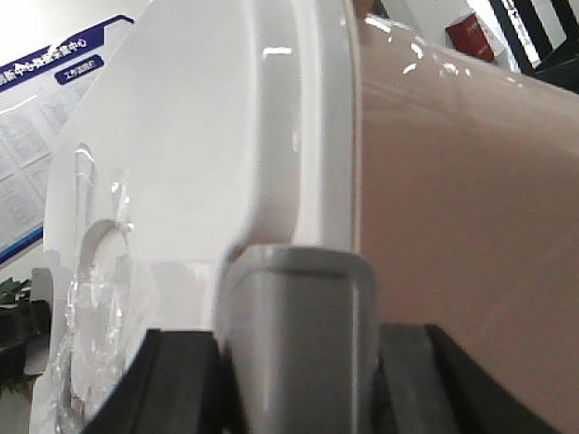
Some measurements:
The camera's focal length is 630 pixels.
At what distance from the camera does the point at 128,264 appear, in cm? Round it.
20
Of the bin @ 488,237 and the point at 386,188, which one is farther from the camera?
bin @ 488,237
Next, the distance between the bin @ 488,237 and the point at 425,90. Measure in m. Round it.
0.05
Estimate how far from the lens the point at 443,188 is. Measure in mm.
167
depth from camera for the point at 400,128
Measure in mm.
159
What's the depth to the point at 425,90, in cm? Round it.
17
